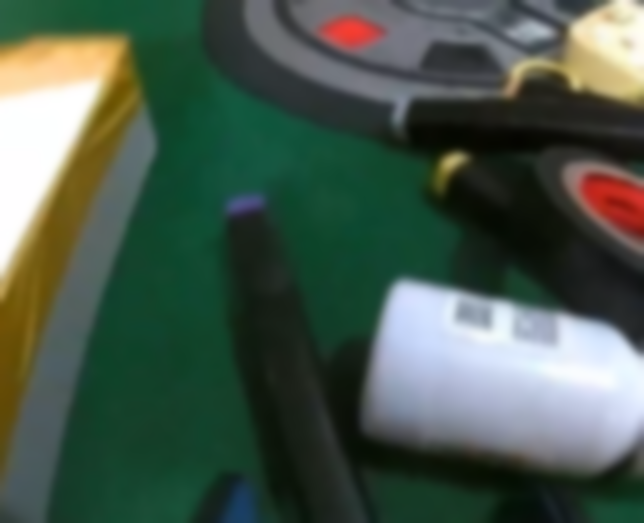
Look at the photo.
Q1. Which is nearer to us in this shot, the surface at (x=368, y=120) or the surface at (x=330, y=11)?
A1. The surface at (x=368, y=120).

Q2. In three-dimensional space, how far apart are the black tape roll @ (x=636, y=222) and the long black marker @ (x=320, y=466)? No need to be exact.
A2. 10 cm.

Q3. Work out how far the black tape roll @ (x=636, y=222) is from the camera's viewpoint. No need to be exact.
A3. 14 cm.

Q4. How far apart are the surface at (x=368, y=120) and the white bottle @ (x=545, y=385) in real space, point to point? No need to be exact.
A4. 13 cm.

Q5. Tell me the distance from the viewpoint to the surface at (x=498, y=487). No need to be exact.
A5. 13 cm.

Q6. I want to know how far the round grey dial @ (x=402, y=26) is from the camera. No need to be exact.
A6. 25 cm.

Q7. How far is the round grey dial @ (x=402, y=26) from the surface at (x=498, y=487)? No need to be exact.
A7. 20 cm.

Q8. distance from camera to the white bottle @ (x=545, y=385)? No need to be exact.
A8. 11 cm.

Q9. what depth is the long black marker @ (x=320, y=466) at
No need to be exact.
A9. 12 cm.

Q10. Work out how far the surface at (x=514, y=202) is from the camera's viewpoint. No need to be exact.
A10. 15 cm.

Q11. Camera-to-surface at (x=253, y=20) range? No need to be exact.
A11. 26 cm.

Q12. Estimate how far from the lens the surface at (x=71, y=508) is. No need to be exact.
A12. 13 cm.

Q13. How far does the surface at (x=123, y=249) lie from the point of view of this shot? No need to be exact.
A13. 18 cm.

